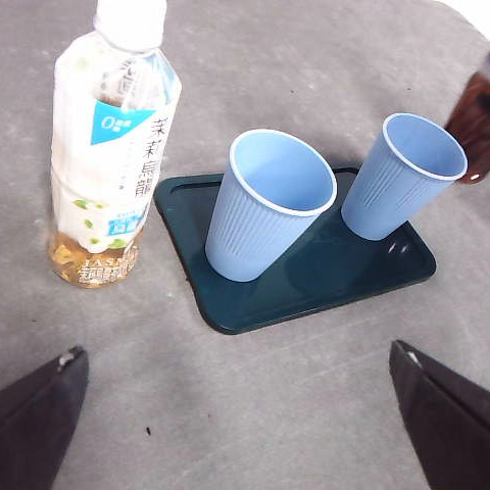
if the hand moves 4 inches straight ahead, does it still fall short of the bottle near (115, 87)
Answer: yes
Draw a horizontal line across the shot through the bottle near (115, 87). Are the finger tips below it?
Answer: Yes.
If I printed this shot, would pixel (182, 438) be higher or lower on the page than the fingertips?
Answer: Pixel (182, 438) is lower in the shot.
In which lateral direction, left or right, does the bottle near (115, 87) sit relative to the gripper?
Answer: Hmm, left.
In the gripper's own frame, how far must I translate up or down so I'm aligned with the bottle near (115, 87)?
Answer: It's 2.5 inches up.
